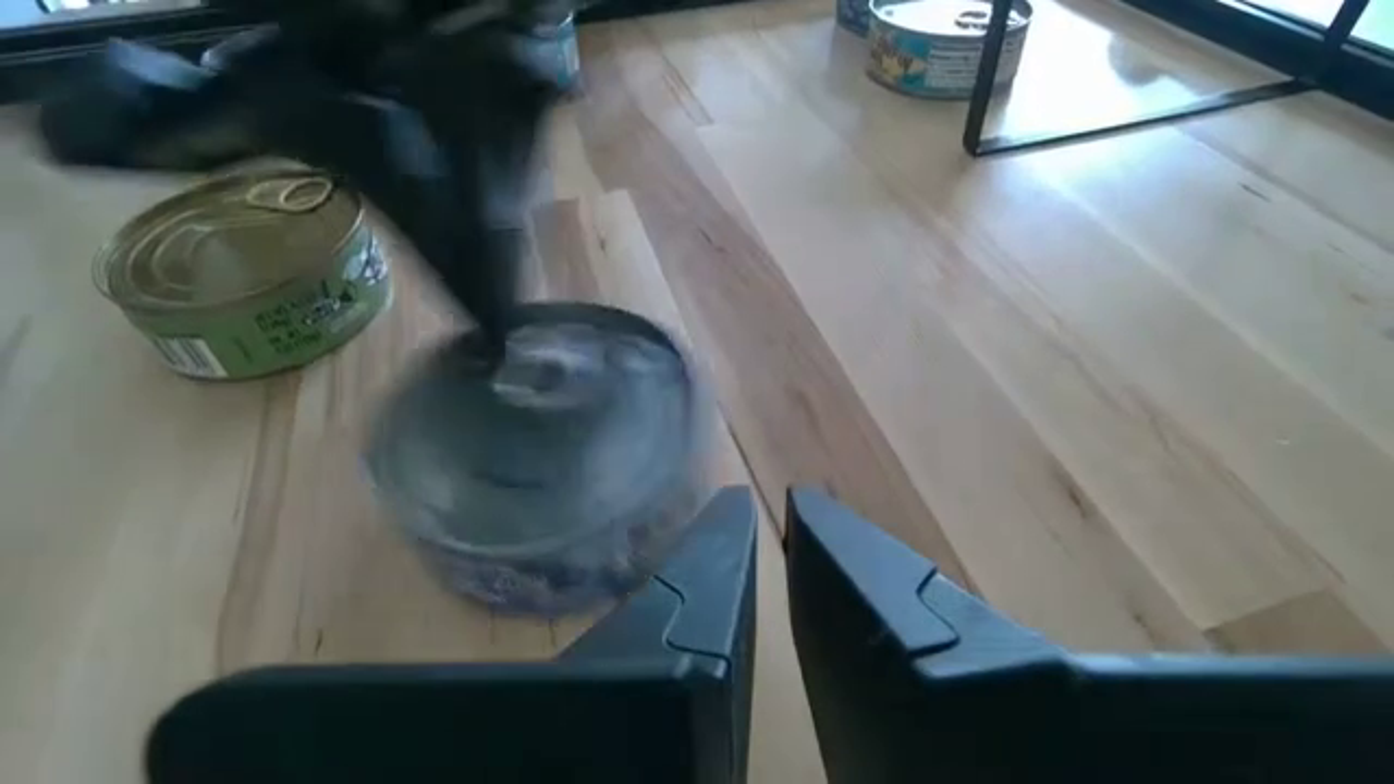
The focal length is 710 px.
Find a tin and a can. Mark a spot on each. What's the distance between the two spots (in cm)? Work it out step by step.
Tin: at (539, 454), depth ≈ 17.4 cm
Can: at (240, 271), depth ≈ 23.0 cm
Difference across the image ≈ 12.5 cm
Depth difference = 23.0 − 17.4 = 5.6 cm
Total distance = √(difference across the image² + depth difference²) = √(12.5² + 5.6²) = 13.7 cm
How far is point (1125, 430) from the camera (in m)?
0.212
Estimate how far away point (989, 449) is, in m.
0.208
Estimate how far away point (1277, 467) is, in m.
0.200
